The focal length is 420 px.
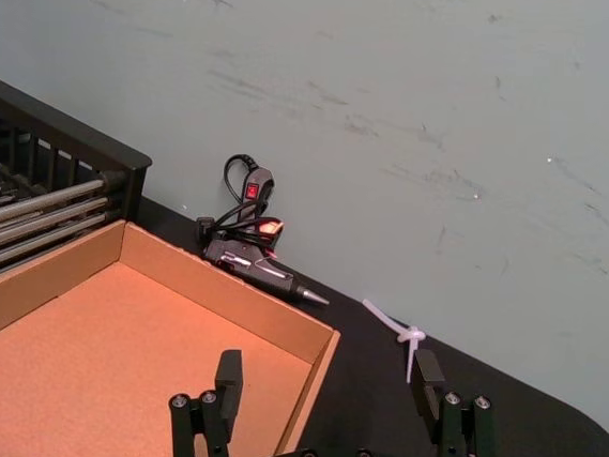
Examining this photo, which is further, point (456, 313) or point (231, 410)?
point (456, 313)

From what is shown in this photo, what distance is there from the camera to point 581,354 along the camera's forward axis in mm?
382

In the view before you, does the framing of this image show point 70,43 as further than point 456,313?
Yes

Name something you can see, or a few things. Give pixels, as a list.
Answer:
- brown box [307, 378]

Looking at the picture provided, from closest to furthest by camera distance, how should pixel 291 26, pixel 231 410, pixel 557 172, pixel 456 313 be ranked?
1. pixel 231 410
2. pixel 557 172
3. pixel 291 26
4. pixel 456 313

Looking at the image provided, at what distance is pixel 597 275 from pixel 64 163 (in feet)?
1.567

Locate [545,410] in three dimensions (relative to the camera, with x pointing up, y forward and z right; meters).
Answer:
(-0.172, 0.386, 0.227)

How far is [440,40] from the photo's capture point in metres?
0.333

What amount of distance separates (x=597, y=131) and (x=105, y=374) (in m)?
0.395

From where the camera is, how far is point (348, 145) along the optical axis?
38.5 cm

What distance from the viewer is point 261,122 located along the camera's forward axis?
1.331ft

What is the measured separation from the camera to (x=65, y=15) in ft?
1.448

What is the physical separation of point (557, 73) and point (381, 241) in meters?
0.197

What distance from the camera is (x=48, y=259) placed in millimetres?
284

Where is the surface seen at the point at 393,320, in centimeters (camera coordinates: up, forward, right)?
(-9.5, 42.9, 9.1)

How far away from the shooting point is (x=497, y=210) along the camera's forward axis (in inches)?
14.27

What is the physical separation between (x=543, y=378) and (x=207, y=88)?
433 millimetres

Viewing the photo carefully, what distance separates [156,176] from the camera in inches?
18.45
